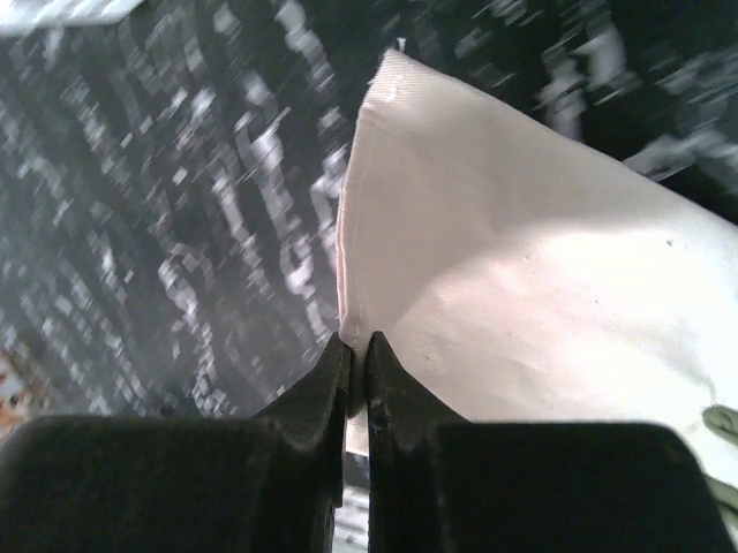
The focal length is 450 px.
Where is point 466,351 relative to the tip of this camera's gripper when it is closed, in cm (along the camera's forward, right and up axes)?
(3.6, 4.2, -0.9)

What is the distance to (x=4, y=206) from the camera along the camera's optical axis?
1.428 feet

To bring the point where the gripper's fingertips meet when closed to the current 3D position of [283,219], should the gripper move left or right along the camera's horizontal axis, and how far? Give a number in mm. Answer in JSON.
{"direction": "left", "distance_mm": 46}

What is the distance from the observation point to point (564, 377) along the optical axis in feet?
0.61

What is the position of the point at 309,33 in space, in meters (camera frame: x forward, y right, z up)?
(0.196, -0.026, 0.108)

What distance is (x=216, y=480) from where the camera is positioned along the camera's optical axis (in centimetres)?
3.1

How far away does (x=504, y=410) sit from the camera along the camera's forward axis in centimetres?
19.0

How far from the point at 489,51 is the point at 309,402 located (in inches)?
5.65

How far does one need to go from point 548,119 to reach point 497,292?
6.7 centimetres

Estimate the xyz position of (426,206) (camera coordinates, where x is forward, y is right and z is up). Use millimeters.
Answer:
(169, 21, 28)

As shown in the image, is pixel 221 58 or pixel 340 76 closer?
pixel 340 76

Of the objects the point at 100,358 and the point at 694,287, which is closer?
the point at 694,287

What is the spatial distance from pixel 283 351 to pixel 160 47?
7.71 inches

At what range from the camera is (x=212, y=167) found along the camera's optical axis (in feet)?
0.87

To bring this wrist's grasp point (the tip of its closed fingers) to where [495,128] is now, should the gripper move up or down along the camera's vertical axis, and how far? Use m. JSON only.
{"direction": "up", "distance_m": 0.075}

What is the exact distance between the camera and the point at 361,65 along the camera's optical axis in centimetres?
19.0

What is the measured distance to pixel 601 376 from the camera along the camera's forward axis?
0.18 m

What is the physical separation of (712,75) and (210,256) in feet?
0.90

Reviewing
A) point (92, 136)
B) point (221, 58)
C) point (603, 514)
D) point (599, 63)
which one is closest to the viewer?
point (603, 514)

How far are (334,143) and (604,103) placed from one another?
0.377ft

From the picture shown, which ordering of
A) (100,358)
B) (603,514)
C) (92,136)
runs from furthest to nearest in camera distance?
(100,358)
(92,136)
(603,514)

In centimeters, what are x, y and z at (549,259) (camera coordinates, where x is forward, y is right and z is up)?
(17.3, 6.9, 0.8)

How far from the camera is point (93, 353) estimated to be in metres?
0.49

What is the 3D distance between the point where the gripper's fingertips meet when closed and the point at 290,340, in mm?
163

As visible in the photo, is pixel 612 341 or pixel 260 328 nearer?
pixel 612 341

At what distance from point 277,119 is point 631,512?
22.7 cm

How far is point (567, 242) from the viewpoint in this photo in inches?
6.62
